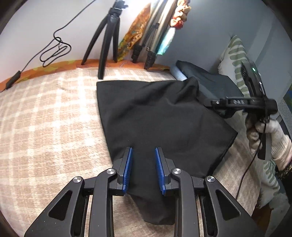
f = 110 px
1. Depth of pixel (84, 194) from the viewer?
Options: 2.3 in | 0.8 in | 1.4 in | 4.0 in
2.3 in
2. How far would I have to move to get from pixel (84, 194) to pixel (218, 115) in a straight line?
Options: 16.4 in | 10.1 in
10.1 in
3. Tell me the distance between the black pants at (160, 120) and the black tripod at (107, 42).
Options: 17.5 in | 11.8 in | 5.3 in | 7.9 in
7.9 in
4. How far from the camera would you say the black tripod at (107, 42) is?
Options: 21.2 in | 7.6 in | 12.7 in | 4.5 in
7.6 in
5. How far does the camera sit from the black pants at (160, 120)?
Options: 3.4 in | 7.1 in | 1.6 in | 0.8 in
7.1 in
6. What's the depth to pixel (214, 132)?
Options: 6.9 in | 4.6 in
6.9 in
7. If I'm looking through this camera, how far away is pixel (239, 136)?
Options: 11.5 in | 7.9 in
11.5 in
